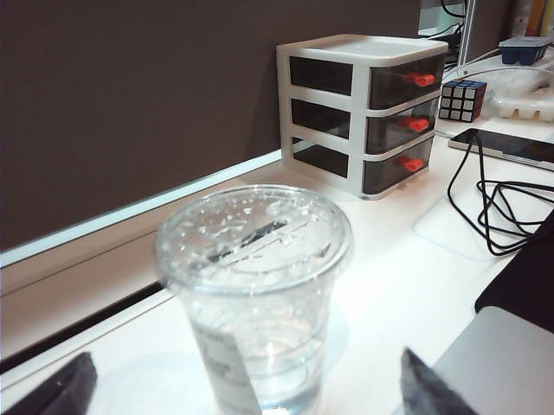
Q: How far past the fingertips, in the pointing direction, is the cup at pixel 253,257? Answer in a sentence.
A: The approach depth from the fingertips to the cup at pixel 253,257 is about 2.9 in.
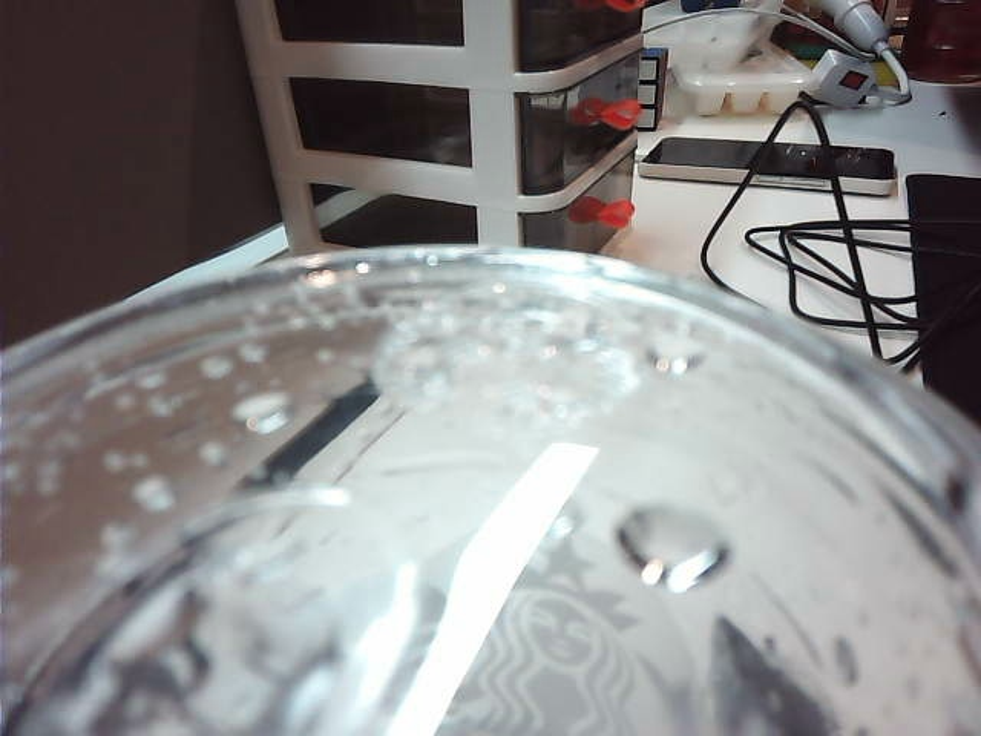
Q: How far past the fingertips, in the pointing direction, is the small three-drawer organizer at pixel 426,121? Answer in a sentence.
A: The approach depth from the fingertips to the small three-drawer organizer at pixel 426,121 is about 10.3 in.
